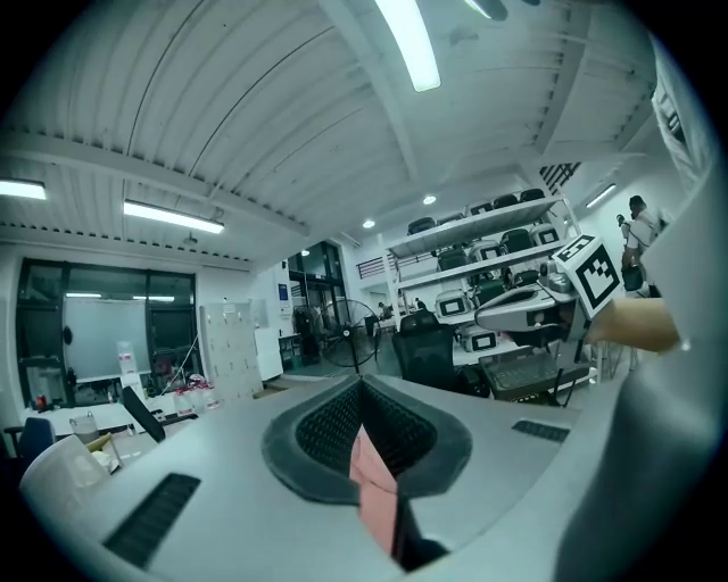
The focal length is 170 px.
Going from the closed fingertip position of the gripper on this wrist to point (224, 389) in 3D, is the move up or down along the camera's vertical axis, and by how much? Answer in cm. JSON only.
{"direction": "down", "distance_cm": 160.1}

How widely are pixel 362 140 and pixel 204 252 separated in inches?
137.77

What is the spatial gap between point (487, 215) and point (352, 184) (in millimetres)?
1650

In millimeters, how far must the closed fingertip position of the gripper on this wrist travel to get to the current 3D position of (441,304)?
1709

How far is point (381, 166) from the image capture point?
179.9 centimetres

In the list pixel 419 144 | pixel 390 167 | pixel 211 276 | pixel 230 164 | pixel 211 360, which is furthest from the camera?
pixel 211 276

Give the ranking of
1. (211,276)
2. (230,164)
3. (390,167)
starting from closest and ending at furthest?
(230,164)
(390,167)
(211,276)

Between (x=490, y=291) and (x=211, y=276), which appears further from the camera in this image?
(x=211, y=276)

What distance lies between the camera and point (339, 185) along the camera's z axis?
6.651 feet

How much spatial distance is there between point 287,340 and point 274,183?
3.531m

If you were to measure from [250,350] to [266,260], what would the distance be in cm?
194.5

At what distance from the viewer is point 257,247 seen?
3.126 meters

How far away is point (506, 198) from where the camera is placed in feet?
4.431

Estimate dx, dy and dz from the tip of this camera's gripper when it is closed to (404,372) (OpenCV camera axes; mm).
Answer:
(356, 616, 1222)

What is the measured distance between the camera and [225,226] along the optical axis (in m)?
2.209

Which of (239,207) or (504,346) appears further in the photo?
(239,207)

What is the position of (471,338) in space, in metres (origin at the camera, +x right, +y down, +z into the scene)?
(1.023, 0.424, 1.395)

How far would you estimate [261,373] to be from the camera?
2.929m

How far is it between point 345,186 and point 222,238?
231.2 cm

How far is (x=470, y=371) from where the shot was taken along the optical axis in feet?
3.184

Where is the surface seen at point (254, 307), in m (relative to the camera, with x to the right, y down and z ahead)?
(-2.330, 0.329, 3.388)

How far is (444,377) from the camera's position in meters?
1.194

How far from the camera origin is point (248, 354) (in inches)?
111.26

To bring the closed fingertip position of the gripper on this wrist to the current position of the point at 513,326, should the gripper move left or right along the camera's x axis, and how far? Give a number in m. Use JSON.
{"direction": "right", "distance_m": 0.174}

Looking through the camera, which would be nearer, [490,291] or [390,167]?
[490,291]

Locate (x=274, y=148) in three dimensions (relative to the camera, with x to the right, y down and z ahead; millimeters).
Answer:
(-841, -1414, 1273)

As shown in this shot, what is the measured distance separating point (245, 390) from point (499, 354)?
3775mm
